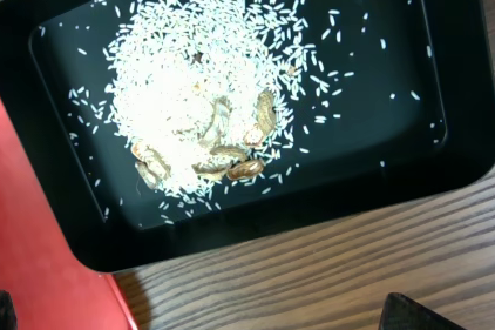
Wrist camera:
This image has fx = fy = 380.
**Sideways move to line up with the black tray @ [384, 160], please. (Unit: centimeters)**
right 12.2 centimetres

**How much further along its pointing direction must the tool tip go to reach the level of the black tray? (Unit: centimeters)**
15.9 centimetres

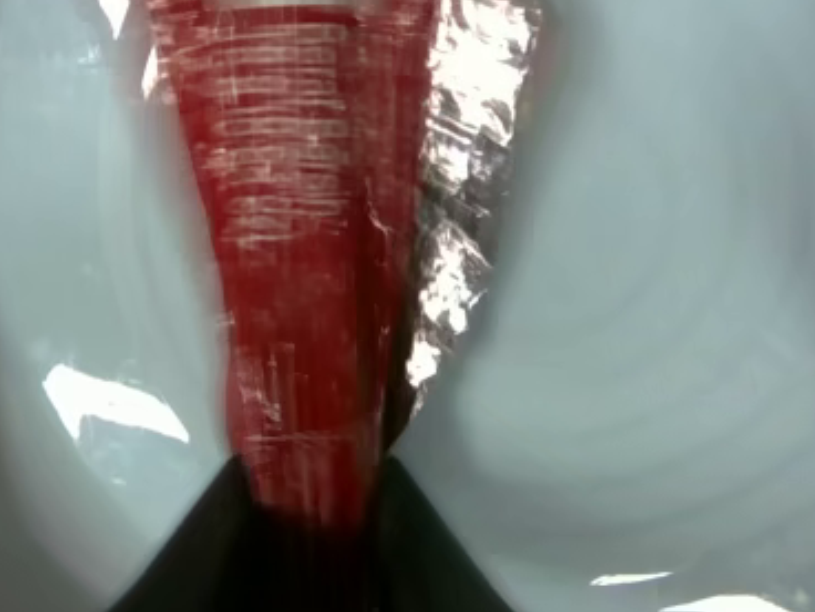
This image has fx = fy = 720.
**Sideways move to line up with the plate @ [716, 444], please. (Unit: centimeters)**
right 5.3 centimetres

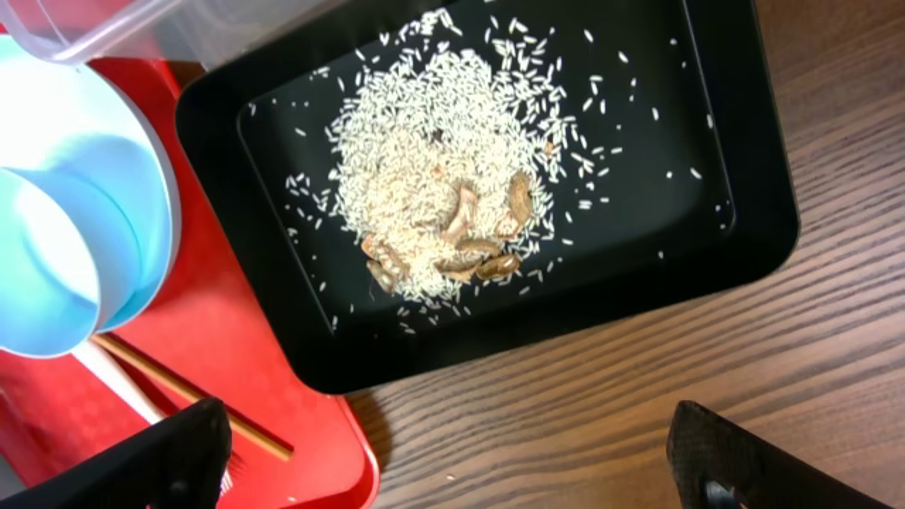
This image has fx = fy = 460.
**Sideways move to line up with the black tray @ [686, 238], please. (Unit: centimeters)**
right 12.9 centimetres

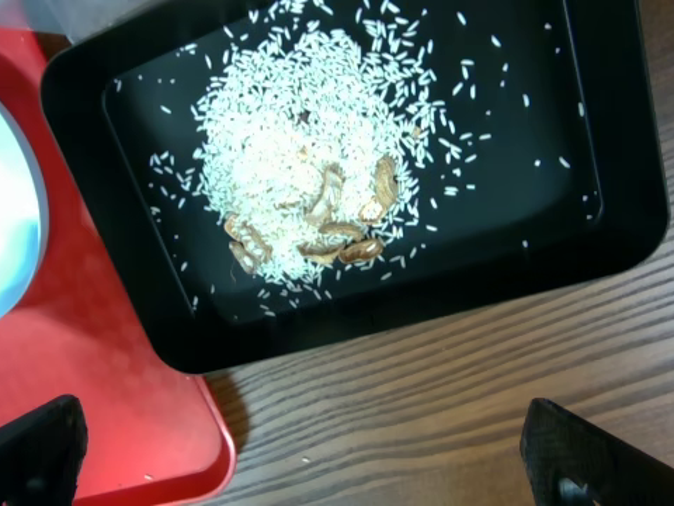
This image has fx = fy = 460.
**Sideways move to line up with the black tray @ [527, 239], please. (Unit: centimeters)**
right 12.2 centimetres

